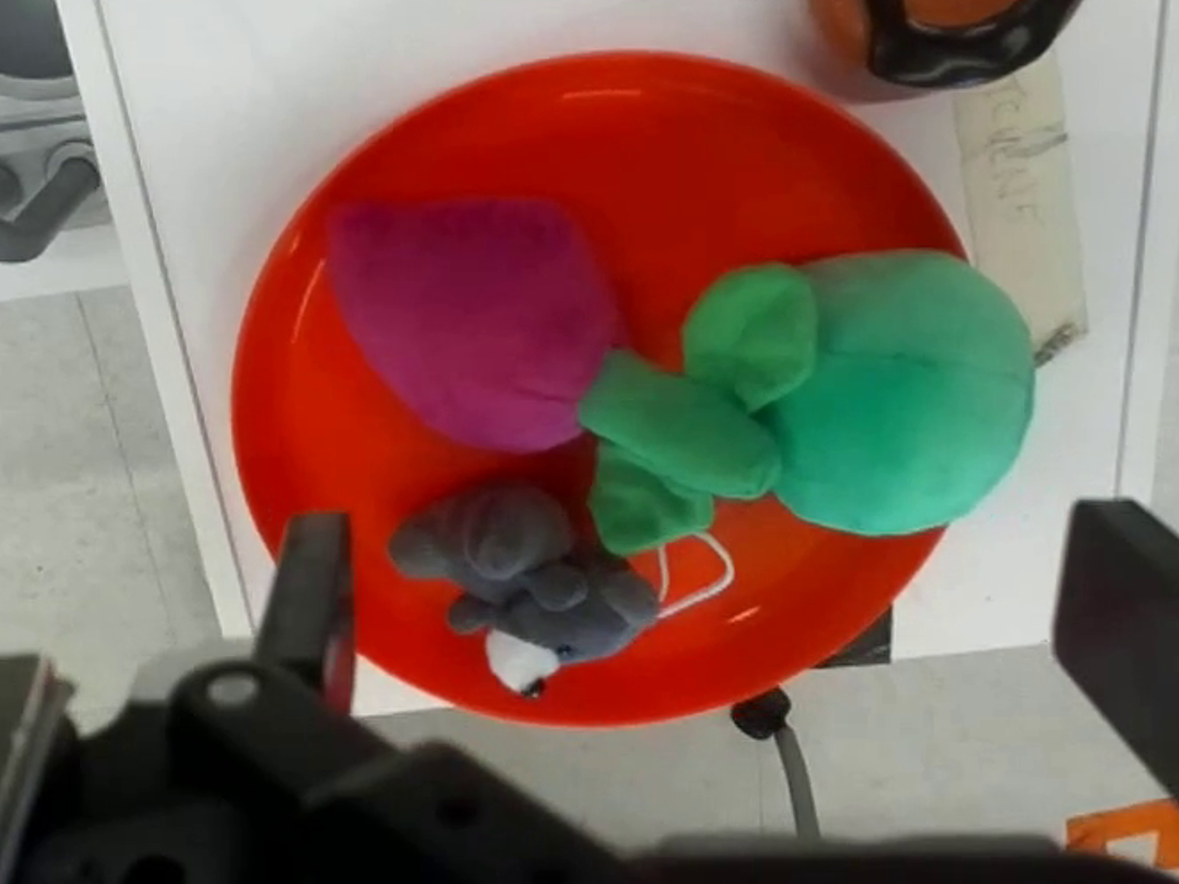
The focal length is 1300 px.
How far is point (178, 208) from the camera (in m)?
0.317
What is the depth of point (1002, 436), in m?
0.281
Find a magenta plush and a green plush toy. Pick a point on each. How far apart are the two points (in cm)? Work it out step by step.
Magenta plush: at (466, 278), depth ≈ 28.5 cm
Green plush toy: at (845, 402), depth ≈ 27.9 cm
Offset in the image plane ≈ 8.6 cm
Depth offset = 28.5 - 27.9 = 0.6 cm
Distance = √(offset in the image plane² + depth offset²) = √(8.6² + 0.6²) = 8.6 cm
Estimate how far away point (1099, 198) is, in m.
0.321
